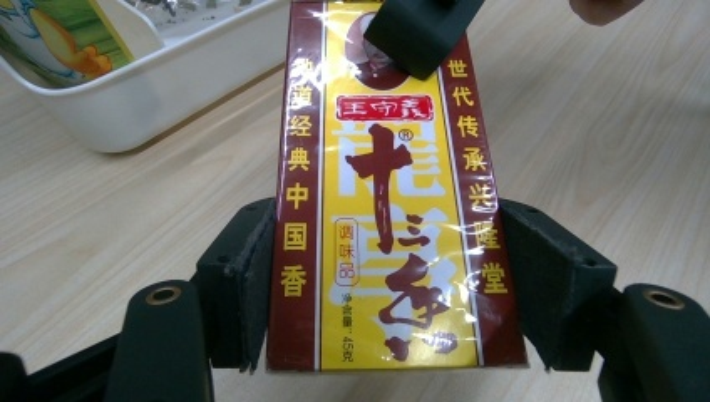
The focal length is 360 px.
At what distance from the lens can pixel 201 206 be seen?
0.616 ft

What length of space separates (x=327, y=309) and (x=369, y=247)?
0.052ft

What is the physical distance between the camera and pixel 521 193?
0.195 m

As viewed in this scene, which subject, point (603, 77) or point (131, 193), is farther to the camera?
point (603, 77)

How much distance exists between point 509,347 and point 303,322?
0.140 feet

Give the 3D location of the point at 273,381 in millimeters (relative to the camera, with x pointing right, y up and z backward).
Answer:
(-31, -70, -140)

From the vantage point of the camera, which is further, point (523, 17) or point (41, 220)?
point (523, 17)

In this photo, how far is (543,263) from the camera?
0.235 ft

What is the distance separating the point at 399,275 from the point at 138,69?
171 millimetres

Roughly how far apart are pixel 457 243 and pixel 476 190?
1.5cm

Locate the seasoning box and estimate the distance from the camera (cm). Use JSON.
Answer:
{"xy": [385, 208], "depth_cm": 8.4}

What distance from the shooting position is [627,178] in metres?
0.201

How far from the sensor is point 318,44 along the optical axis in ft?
0.334

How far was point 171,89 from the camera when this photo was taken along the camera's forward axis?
0.198m

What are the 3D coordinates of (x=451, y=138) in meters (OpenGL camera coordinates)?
(0.024, 0.016, -0.092)

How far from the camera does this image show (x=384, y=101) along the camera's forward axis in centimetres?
9.5

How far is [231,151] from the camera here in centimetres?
21.1

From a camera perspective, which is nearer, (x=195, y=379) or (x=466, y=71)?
(x=195, y=379)
